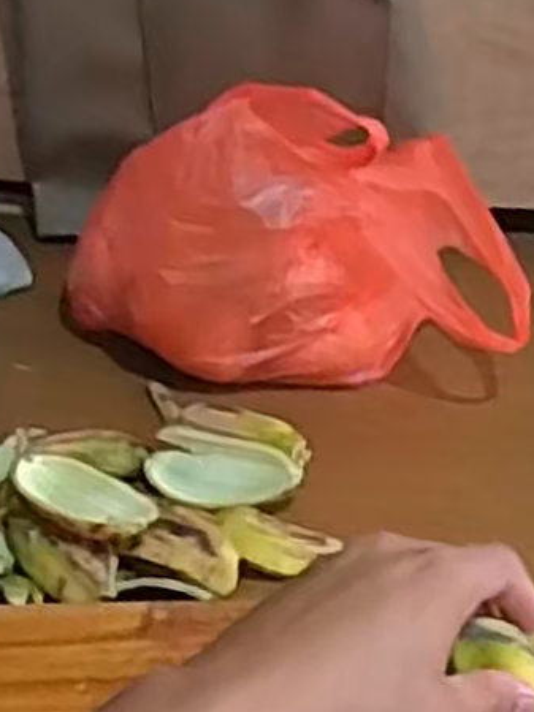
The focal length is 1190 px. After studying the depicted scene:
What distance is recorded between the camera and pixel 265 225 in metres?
0.746

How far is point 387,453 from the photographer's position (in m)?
0.787

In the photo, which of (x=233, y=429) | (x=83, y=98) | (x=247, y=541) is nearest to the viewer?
(x=247, y=541)

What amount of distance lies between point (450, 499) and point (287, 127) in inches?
9.62

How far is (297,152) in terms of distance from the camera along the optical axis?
728 mm

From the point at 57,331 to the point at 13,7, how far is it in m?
0.237

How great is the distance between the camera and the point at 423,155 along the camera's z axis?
887 millimetres

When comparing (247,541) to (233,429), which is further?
(233,429)

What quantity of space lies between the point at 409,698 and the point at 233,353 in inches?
17.56

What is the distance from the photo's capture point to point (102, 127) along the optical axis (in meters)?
0.967

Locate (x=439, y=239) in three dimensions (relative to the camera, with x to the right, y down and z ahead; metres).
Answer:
(0.124, -0.081, 0.866)

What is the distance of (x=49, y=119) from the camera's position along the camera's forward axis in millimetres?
978

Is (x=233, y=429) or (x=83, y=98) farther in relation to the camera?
(x=83, y=98)

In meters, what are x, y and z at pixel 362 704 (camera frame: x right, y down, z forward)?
(0.031, 0.113, 0.376)

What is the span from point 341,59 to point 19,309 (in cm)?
30.1

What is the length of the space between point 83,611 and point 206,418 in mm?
180

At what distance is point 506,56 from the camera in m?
0.972

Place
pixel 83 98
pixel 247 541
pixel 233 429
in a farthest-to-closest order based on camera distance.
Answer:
pixel 83 98 → pixel 233 429 → pixel 247 541

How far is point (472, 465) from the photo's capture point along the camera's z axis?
780 mm

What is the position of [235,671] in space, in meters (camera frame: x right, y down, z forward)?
(-0.010, 0.100, 0.371)

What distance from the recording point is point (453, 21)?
0.960 m
